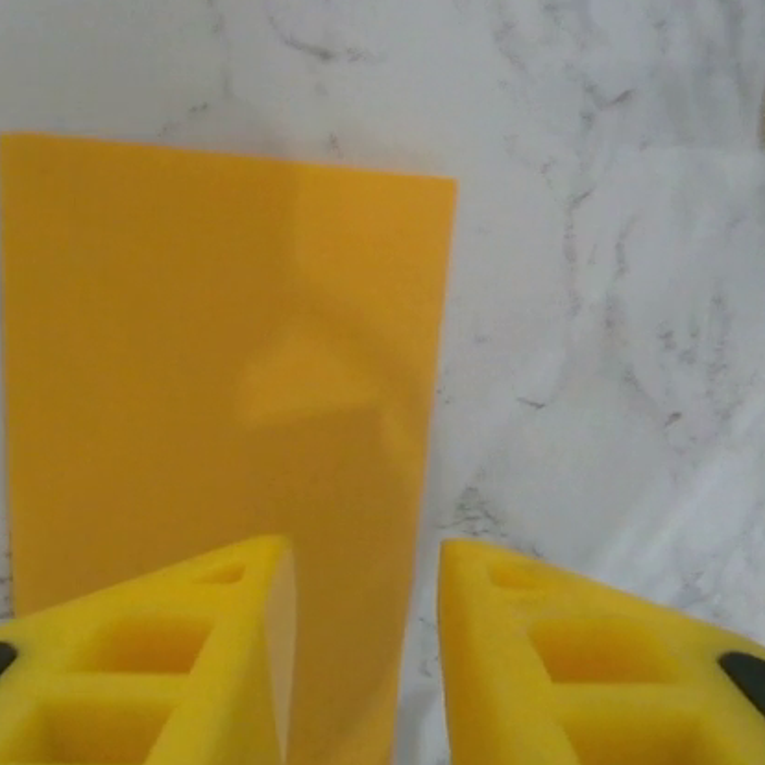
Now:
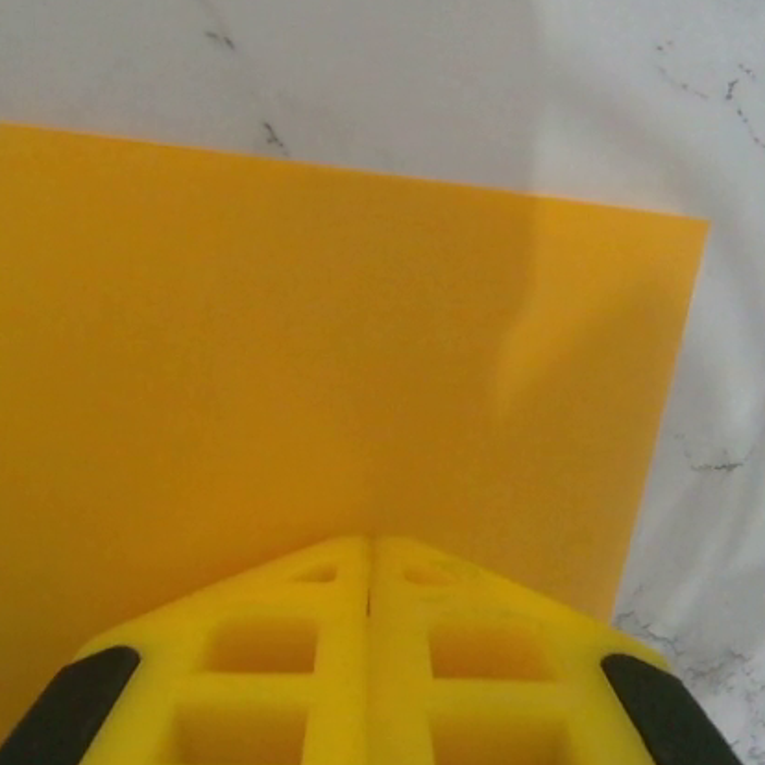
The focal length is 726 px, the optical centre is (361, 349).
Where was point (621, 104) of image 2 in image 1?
[489, 161]
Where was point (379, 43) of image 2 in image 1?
[381, 105]
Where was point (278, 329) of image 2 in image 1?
[318, 238]
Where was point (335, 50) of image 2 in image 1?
[361, 104]
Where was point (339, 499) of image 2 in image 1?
[330, 346]
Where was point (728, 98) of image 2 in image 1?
[544, 171]
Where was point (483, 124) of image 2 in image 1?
[421, 156]
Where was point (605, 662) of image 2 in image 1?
on the gripper
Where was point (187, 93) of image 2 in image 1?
[299, 110]
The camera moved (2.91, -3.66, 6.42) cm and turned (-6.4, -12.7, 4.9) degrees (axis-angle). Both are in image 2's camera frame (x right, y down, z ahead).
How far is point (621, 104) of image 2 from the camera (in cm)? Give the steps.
Same point in image 1: (489, 161)
Lens distortion: small
With the camera's turn undone = (489, 161) rotated by (6.4, 12.7, -4.9) degrees = (651, 37)
Disparity in y = 37 − 104 = -67 px
Pixels from centre = 37 − 349 = -312 px
Depth = (focal length × move down − pixels from centre × move ahead) / disparity = (726 × (-3.66) − (-312) × 6.42) / (-67) = (-2657.16 − (-2003.04)) / (-67) = -654.12 / (-67) = 9.8 cm
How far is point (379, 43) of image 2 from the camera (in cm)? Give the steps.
Same point in image 1: (381, 105)
Lens distortion: small
With the camera's turn undone = (381, 105) rotated by (6.4, 12.7, -4.9) degrees = (524, -6)
Disparity in x = 524 − 379 = 145 px
Pixels from centre = 524 − 361 = 163 px
Depth = (focal length × move right − pixels from centre × move ahead) / disparity = (726 × 2.91 − 163 × 6.42) / 145 = (2112.66 − 1046.46) / 145 = 1066.2 / 145 = 7.4 cm
